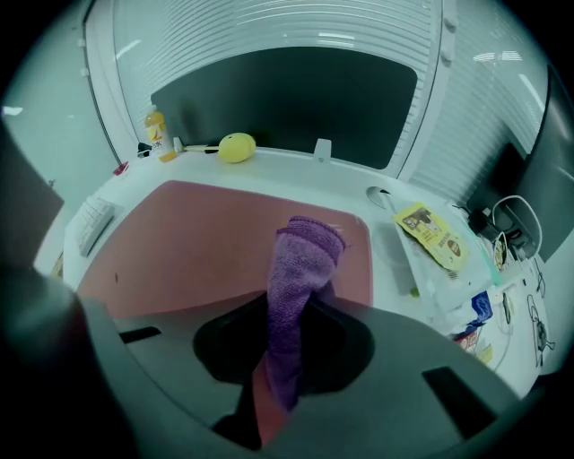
How much farther from the viewer is the spot at pixel (356, 257) than the purple cloth @ (300, 287)?
1: 69 millimeters
2: 46 millimeters
1
How much farther from the viewer is the spot at pixel (225, 173) than the spot at pixel (208, 306)?
1: 108 millimeters
2: 73 millimeters
3: 49 millimeters
4: 161 millimeters
4
How much farther from the viewer is the spot at pixel (240, 130) than the spot at pixel (274, 119)?
1: 41 millimeters
2: 133 millimeters
3: 242 millimeters
4: 74 millimeters
1
How much farther from the viewer is the spot at pixel (232, 148) than the spot at pixel (292, 290)?
1: 45 millimeters
2: 90 millimeters
3: 364 millimeters
4: 181 millimeters
4
